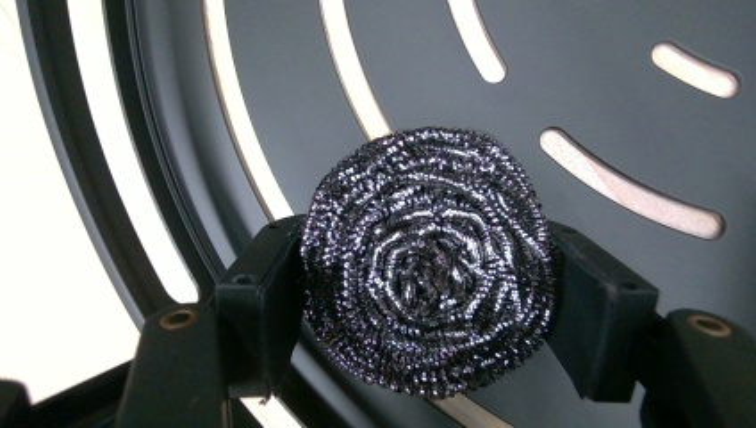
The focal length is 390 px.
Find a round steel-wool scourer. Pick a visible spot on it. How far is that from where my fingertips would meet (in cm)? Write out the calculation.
Where the fingertips would meet: at (408, 236), depth ≈ 11.2 cm
Round steel-wool scourer: at (428, 257), depth ≈ 7.7 cm
Ahead = object depth - fingertip depth = 7.7 - 11.2 = -3.5 cm
Right of the fingertips ≈ 0.1 cm
Down from the fingertips ≈ 0.2 cm
Straight-line distance = sqrt(ahead^2 + right^2 + down^2) = sqrt((-3.5)^2 + 0.1^2 + 0.2^2) = 3.5 cm
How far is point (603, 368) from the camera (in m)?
0.07
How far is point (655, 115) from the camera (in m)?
0.12
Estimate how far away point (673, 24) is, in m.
0.12
